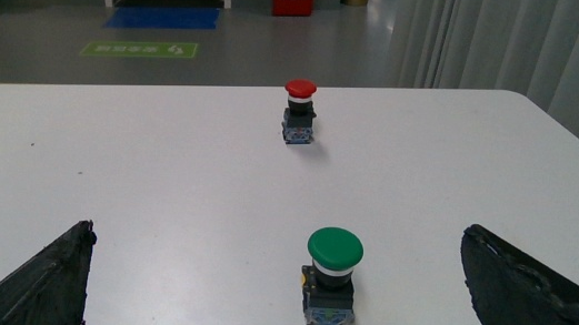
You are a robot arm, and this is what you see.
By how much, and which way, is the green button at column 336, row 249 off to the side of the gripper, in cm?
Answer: About 6.0 cm right, I think.
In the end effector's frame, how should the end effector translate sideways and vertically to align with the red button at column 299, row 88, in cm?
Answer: Shift 7.1 cm right and 14.5 cm down.
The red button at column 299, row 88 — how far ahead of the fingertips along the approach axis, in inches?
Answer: About 16.3 in, forward only.
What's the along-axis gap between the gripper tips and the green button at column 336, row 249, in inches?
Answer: 5.6 in in the pointing direction.
